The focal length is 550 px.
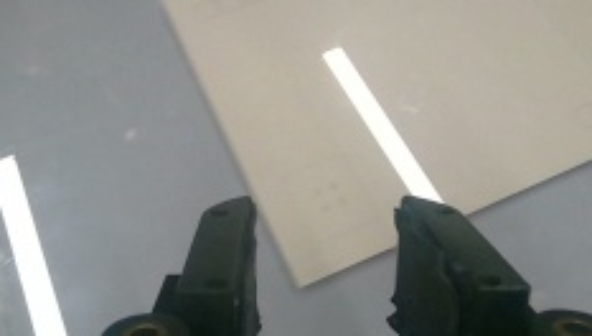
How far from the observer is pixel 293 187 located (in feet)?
0.60

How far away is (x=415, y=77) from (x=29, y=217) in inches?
5.59

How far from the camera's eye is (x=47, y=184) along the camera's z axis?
18.2cm

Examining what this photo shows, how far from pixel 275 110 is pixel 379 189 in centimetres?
4.7

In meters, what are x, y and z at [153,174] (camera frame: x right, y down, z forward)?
(-0.048, 0.002, 0.184)

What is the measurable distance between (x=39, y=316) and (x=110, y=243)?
1.18 inches

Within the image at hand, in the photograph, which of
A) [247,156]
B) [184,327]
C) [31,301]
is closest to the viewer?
[184,327]

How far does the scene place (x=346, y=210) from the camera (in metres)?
0.18

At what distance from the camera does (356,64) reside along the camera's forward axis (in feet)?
0.68

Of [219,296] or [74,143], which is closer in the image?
[219,296]

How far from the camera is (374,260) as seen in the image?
0.558 feet

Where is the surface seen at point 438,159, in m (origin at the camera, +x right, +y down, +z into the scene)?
(0.048, -0.003, 0.189)

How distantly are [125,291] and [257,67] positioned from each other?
0.09 metres

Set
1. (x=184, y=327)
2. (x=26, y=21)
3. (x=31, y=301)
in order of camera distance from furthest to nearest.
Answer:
(x=26, y=21)
(x=31, y=301)
(x=184, y=327)

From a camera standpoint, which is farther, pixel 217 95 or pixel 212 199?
pixel 217 95

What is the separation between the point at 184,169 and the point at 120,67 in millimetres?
52

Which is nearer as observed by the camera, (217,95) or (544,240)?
(544,240)

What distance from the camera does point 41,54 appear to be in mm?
209

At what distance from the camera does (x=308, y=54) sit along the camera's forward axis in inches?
8.26

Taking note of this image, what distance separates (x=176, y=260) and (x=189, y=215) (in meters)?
0.02

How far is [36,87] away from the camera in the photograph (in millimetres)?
202

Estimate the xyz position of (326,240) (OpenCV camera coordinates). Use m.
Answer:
(0.009, 0.023, 0.173)

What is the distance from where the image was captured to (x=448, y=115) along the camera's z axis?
0.647 ft
